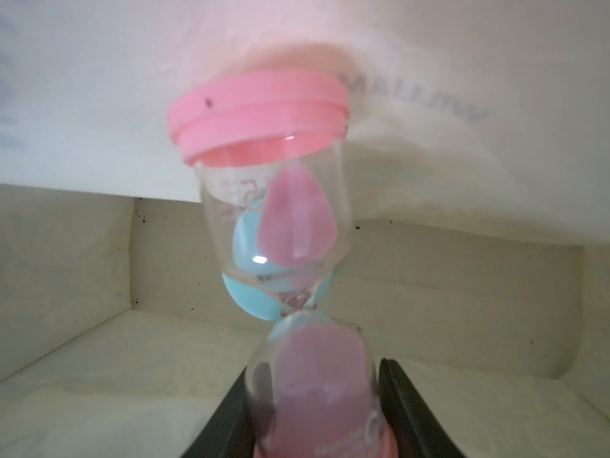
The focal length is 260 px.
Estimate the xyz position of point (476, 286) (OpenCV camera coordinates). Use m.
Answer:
(0.118, 0.037, 0.167)

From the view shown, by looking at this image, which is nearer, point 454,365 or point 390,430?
point 390,430

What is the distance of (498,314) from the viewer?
16.4cm

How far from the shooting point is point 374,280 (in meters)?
0.179

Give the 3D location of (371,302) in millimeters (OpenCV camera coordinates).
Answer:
(48, 48, 178)

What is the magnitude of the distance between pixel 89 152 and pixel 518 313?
0.233 meters

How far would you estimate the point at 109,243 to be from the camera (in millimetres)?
191

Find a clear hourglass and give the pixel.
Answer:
[280, 246]

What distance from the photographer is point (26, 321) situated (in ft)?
0.490

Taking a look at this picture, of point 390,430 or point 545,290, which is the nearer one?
point 390,430

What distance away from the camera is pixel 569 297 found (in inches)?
6.09

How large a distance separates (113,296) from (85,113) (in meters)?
0.174

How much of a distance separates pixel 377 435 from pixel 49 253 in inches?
7.54

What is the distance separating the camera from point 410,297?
0.174 metres

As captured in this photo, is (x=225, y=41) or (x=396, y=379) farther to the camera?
(x=396, y=379)

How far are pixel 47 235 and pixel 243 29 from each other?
6.95 inches

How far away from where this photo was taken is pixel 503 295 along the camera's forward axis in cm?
16.4

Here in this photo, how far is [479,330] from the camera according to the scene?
0.165m
